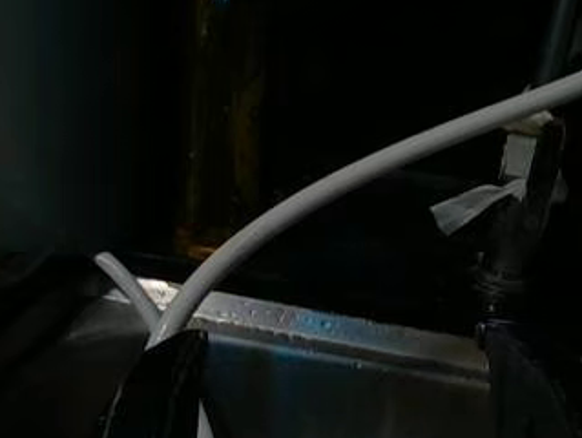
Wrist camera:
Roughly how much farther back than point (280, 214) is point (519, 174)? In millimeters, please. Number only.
99

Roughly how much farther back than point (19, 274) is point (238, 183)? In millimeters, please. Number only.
78

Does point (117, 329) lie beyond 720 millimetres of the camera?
no

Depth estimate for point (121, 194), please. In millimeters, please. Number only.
474

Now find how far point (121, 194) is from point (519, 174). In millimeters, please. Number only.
246

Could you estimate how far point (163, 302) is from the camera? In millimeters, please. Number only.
467

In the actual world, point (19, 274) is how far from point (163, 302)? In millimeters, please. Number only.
100

